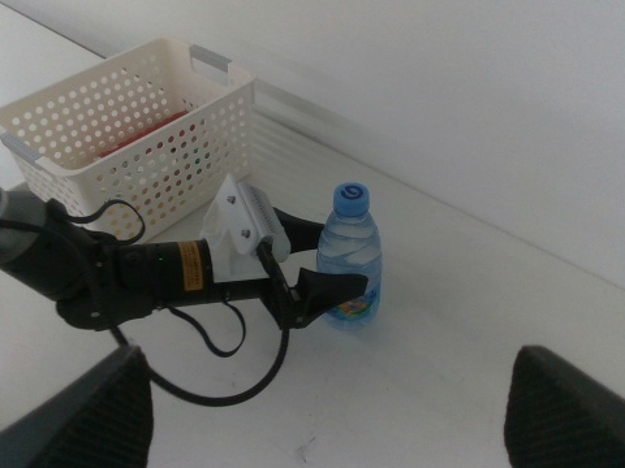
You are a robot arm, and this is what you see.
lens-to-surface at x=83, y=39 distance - 114.1 cm
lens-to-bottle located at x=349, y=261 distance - 52.4 cm
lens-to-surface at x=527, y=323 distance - 64.5 cm
